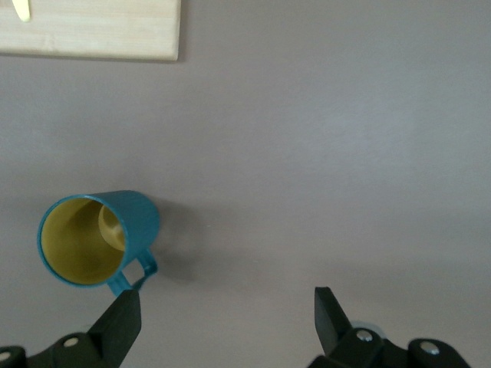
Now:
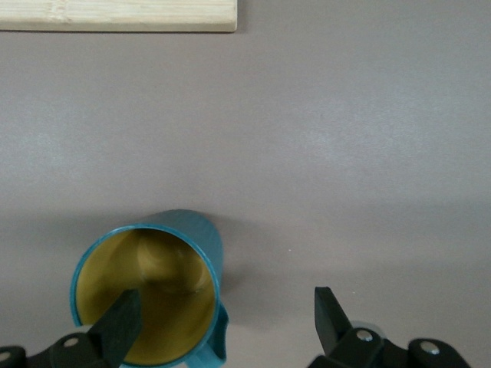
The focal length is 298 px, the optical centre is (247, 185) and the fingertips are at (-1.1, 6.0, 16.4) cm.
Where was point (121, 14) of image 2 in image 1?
[92, 47]
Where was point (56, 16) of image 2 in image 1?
[47, 47]
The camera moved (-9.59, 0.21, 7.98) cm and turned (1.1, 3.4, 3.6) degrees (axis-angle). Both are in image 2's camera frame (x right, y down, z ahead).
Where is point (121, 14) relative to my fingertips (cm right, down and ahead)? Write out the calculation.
Same point in image 1: (92, 47)
Lens distortion: small
Without the rotation = (92, 47) rotated by (-1.1, -3.4, -3.6) degrees = (62, 60)
Shift in x = 62 - 121 = -59 px
Pixels from centre = 62 - 247 = -185 px
Depth = (focal length · move right - pixels from centre · move ahead) / shift = (298 · (-9.59) - (-185) · 7.98) / (-59) = (-2857.82 - (-1476.3)) / (-59) = -1381.52 / (-59) = 23.4 cm
Right of the camera ≈ -10.0 cm
Down from the camera ≈ -13.6 cm
Offset = (right, down, depth) - fingertips = (-10.0, -13.6, 23.4) - (-1.1, 6.0, 16.4) = (-8.9, -19.6, 7.0) cm
Would closing now pinch that exact spot? no
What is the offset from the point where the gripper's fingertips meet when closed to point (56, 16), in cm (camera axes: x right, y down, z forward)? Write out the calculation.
Same point in image 1: (47, 47)
Lens distortion: small
Without the rotation = (47, 47) rotated by (-1.1, -3.4, -3.6) degrees = (14, 62)
Shift in y = 62 - 16 = 46 px
Pixels from centre = 62 - 185 = -123 px
Depth = (focal length · move down - pixels from centre · move ahead) / shift = (298 · 0.21 - (-123) · 7.98) / 46 = (62.58 - (-981.54)) / 46 = 1044.12 / 46 = 22.7 cm
Right of the camera ≈ -14.8 cm
Down from the camera ≈ -13.1 cm
Offset = (right, down, depth) - fingertips = (-14.8, -13.1, 22.7) - (-1.1, 6.0, 16.4) = (-13.7, -19.1, 6.3) cm
Would closing now pinch that exact spot? no
